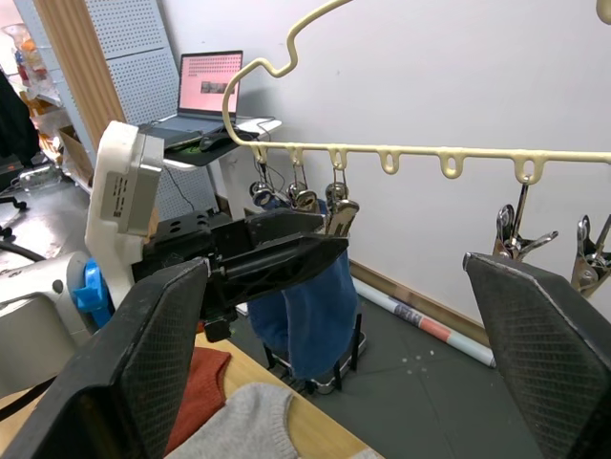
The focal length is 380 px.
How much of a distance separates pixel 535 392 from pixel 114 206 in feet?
0.503

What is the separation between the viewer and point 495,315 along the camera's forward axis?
91 millimetres

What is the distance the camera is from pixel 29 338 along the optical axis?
0.547ft

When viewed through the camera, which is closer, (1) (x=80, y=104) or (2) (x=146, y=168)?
(2) (x=146, y=168)

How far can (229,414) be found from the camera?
1.198 ft

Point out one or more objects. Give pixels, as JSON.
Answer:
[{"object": "blue sock", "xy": [305, 305]}]

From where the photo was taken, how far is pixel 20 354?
0.167 m

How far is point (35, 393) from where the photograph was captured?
0.183 m

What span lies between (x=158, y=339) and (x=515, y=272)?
77 mm

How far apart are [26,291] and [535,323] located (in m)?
0.195

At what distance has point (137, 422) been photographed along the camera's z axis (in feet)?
0.205

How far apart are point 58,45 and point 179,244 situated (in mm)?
351

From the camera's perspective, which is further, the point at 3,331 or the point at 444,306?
the point at 444,306

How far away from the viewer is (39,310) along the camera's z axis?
166mm

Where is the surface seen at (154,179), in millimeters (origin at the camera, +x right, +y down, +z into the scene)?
(-63, -19, 154)

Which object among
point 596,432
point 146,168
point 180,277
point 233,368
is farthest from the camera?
point 233,368

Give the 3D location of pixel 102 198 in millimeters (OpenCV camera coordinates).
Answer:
(-82, -11, 149)

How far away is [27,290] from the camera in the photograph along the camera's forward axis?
16.6cm
